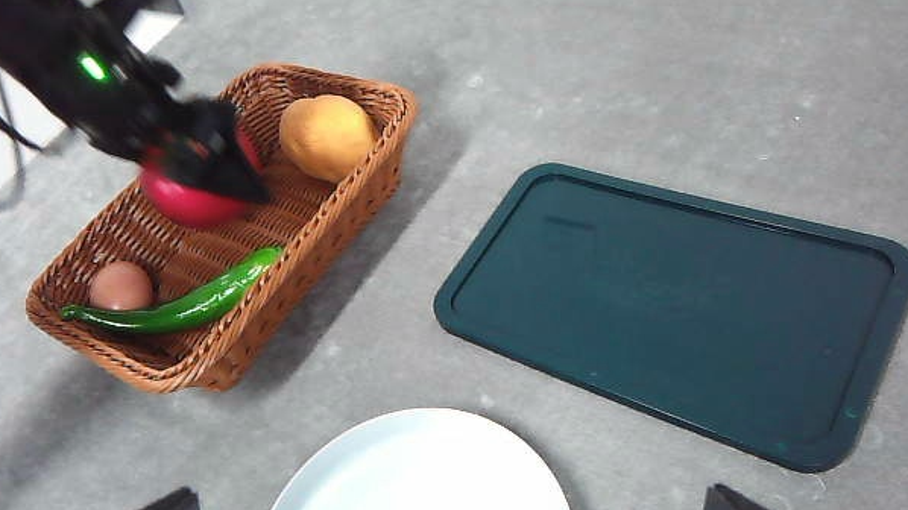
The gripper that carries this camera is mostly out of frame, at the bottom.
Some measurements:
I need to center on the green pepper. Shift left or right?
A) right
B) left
B
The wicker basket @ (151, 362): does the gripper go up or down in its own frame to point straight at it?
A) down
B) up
A
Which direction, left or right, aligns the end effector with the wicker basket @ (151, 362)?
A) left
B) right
A
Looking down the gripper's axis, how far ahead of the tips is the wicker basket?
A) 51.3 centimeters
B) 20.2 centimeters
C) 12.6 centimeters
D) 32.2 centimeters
D
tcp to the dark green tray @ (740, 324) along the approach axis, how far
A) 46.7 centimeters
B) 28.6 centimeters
B
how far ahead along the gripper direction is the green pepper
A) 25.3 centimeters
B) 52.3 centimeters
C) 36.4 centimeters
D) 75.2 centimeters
C
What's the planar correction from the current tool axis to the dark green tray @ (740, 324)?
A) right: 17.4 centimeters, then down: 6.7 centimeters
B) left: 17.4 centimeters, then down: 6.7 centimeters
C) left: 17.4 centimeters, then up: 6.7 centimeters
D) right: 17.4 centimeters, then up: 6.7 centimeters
A
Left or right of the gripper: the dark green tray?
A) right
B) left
A
